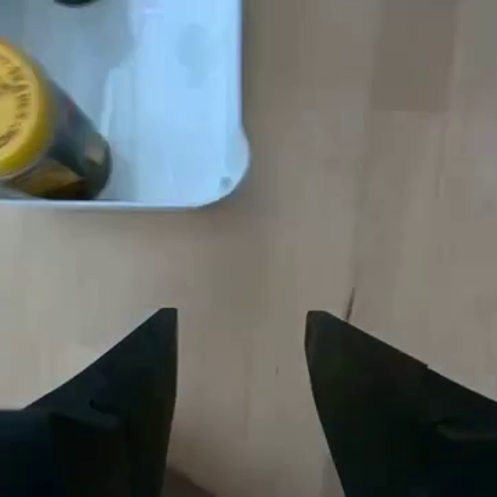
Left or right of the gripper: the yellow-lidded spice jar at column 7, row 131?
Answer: Left
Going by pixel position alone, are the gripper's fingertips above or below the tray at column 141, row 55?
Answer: Below
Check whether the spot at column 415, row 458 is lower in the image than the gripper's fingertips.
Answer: Yes
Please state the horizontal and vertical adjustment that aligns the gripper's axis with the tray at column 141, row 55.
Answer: 4 cm to the left, then 8 cm up
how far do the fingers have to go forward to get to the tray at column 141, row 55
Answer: Approx. 19 cm
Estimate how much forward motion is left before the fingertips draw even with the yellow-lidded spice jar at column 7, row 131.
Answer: Approx. 7 cm
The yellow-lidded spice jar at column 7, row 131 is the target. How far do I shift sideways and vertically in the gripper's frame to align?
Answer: 7 cm to the left, then 4 cm up
